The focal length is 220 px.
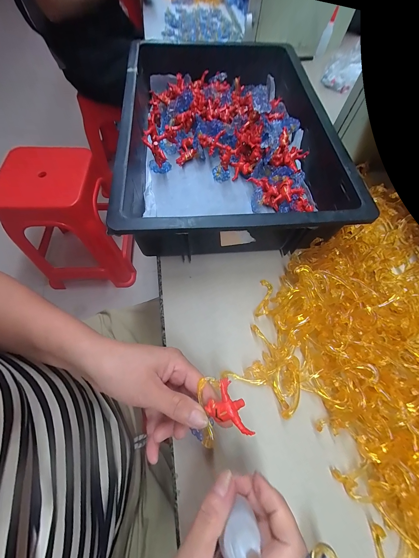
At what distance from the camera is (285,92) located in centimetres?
45.0

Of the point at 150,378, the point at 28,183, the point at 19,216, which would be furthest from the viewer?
the point at 28,183

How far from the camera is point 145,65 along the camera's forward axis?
424mm

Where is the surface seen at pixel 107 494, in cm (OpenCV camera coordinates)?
(-10.9, 23.2, 24.1)

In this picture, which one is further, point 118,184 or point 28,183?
point 28,183

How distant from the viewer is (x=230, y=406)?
20.0cm

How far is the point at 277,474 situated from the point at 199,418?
0.114 m

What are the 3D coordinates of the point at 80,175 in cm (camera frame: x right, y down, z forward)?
(-47.7, -38.2, 82.8)

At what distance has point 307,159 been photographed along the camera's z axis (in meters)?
0.387

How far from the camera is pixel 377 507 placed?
0.220 m

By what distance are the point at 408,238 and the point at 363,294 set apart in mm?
137

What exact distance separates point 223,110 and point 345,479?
0.537 metres

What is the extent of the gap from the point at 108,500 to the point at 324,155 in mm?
531

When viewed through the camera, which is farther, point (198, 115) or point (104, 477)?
point (198, 115)

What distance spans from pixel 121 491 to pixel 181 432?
0.140 meters

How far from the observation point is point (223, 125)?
0.386 metres

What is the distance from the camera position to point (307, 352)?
0.903 ft

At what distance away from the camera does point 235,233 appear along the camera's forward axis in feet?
0.954

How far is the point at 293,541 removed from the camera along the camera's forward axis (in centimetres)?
14.7

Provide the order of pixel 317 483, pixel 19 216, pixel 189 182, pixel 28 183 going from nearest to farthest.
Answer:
pixel 317 483, pixel 189 182, pixel 19 216, pixel 28 183

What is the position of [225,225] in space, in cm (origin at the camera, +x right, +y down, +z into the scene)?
(1.8, -5.9, 24.7)

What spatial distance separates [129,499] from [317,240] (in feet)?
1.355

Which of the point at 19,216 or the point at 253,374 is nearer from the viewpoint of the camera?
the point at 253,374
